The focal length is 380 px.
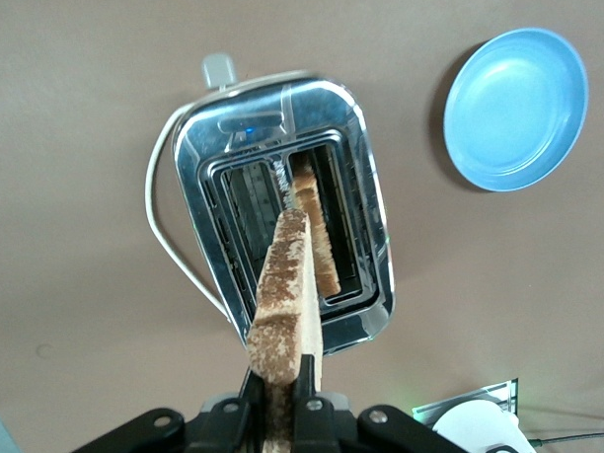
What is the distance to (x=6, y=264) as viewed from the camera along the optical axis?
1.516 ft

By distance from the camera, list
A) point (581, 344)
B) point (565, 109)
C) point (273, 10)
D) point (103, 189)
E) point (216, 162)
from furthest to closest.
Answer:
point (581, 344)
point (565, 109)
point (103, 189)
point (273, 10)
point (216, 162)

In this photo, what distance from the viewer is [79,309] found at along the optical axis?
493mm

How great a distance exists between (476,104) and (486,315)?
328 millimetres

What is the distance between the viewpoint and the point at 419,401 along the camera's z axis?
2.089 feet

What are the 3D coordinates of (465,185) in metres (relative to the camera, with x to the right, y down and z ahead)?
(0.226, -0.057, 0.525)

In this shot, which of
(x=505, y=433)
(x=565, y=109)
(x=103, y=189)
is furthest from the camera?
(x=505, y=433)

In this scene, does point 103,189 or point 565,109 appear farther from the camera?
point 565,109

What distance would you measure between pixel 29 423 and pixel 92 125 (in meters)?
0.431

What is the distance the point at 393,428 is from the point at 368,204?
0.228 m

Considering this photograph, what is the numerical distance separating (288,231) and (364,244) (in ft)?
0.458

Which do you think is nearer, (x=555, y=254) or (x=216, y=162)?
(x=216, y=162)

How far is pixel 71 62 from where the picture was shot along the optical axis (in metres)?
0.408

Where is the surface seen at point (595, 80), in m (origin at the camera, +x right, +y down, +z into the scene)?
(0.395, -0.197, 0.508)

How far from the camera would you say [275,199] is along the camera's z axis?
1.000 ft

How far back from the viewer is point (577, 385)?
26.91 inches

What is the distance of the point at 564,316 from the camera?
2.057 feet

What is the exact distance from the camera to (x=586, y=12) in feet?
1.571

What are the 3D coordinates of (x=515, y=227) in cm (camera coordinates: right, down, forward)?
(31.6, 0.1, 55.9)

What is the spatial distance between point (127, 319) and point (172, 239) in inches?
5.12

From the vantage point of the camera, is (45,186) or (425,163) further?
(425,163)

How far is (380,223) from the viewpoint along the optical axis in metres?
0.325

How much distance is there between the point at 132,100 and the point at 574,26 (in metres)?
0.550
